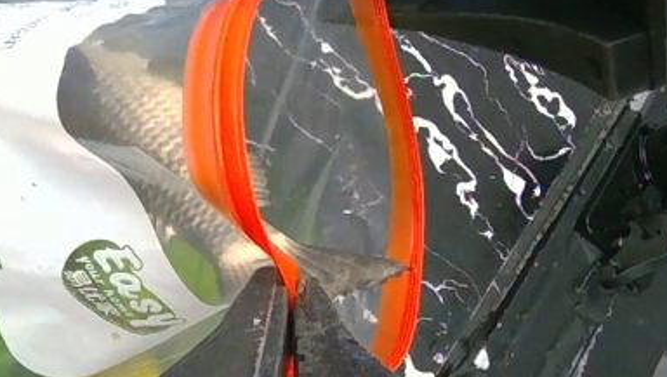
<question>Camera distance of the spot at 188,280?</question>
<answer>Approx. 0.134 metres</answer>
<question>depth of the spot at 327,357</question>
<answer>Approx. 0.096 metres</answer>
<question>Find the depth of the spot at 520,174.</question>
<answer>Approx. 0.511 metres</answer>
<question>Checking: how far is the spot at 502,318 from the spot at 226,120?</question>
<answer>Approx. 0.376 metres</answer>
